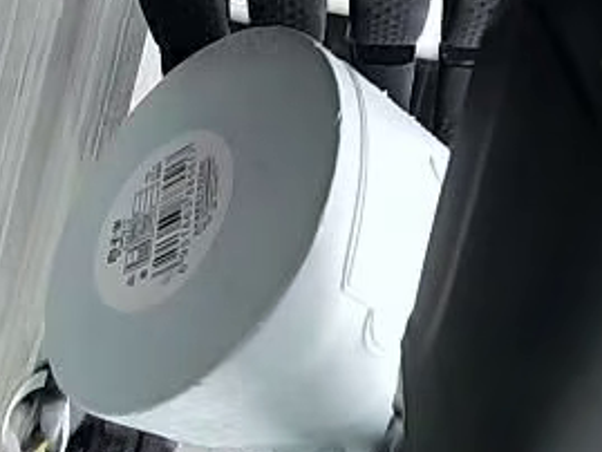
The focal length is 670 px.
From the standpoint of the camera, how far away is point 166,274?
0.10 metres

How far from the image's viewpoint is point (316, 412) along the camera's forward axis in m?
0.10

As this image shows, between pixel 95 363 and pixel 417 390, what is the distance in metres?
0.06

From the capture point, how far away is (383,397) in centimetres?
9.5

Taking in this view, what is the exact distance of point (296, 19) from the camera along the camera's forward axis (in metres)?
0.13

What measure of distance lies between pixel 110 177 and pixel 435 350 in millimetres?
81

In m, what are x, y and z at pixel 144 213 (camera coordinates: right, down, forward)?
(-0.025, -0.002, 0.112)

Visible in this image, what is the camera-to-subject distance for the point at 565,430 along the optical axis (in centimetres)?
4.9

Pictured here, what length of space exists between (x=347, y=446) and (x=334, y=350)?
0.063ft

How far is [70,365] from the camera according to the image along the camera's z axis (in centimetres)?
11.0

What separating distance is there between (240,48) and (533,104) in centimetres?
7.4

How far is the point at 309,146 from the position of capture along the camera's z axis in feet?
0.30

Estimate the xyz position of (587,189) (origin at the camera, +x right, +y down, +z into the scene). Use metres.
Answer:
(0.019, -0.002, 0.043)

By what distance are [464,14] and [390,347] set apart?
0.07m

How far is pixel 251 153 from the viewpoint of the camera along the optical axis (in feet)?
0.33

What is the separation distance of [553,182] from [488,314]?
0.01 meters

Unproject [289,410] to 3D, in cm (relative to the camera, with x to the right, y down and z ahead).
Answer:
(-0.1, 2.5, 9.4)

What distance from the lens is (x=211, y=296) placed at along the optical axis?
0.09 meters
